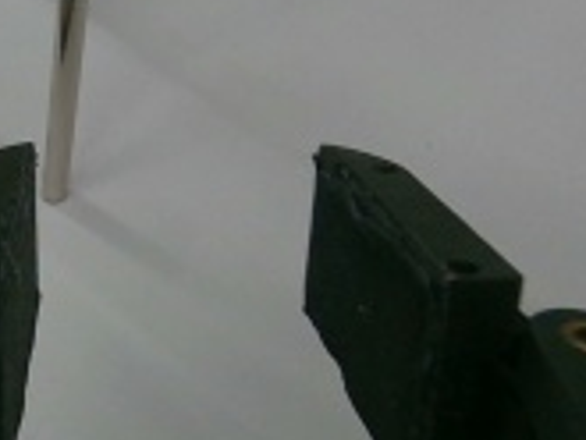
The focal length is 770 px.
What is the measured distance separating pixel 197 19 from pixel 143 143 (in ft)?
0.162

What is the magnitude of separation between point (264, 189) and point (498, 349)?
0.359 feet

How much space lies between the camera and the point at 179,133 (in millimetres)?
189

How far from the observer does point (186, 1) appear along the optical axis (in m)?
0.219

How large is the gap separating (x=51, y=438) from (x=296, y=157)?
0.086 m

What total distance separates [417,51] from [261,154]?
0.057 metres

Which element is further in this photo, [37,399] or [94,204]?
[94,204]

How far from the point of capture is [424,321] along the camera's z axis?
0.076 metres

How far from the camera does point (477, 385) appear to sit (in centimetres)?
7.7

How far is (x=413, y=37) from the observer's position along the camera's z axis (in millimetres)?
219

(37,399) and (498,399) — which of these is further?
(37,399)

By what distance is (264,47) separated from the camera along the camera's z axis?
21.0 cm

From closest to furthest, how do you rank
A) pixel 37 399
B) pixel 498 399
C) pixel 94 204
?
pixel 498 399 < pixel 37 399 < pixel 94 204

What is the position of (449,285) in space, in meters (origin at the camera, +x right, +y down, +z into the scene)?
(0.013, 0.006, 0.074)

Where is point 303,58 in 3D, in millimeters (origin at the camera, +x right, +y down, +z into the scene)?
(3, -43, 209)

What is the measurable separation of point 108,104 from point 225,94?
0.099 feet

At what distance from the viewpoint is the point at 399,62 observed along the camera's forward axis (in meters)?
0.212

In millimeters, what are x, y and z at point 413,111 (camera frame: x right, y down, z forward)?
(29, -27, 202)

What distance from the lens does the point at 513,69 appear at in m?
0.215

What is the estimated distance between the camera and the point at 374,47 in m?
0.214

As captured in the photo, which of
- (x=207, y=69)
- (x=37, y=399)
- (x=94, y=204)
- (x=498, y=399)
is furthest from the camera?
(x=207, y=69)

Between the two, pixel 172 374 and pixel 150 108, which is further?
pixel 150 108
